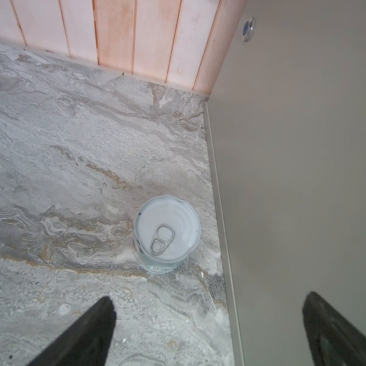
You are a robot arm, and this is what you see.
Input: How far forward until the jaws are level with the pale-blue tin seen at x=167, y=228? Answer in a sentence.
Output: It's 128 mm.
Input: State whether the pale-blue tin seen at x=167, y=228 appears left or right of the gripper. Tell me briefly.
Output: Left!
